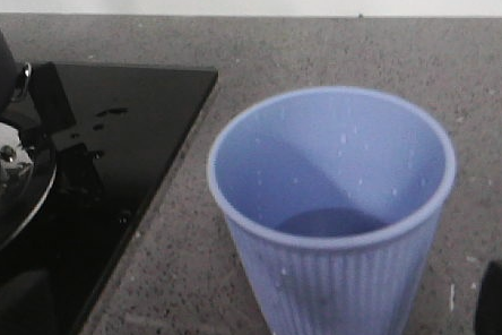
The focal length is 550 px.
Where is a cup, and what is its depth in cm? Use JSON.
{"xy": [330, 179], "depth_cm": 23.9}
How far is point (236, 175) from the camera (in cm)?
21.0
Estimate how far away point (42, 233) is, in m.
0.318
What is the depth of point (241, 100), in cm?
41.5
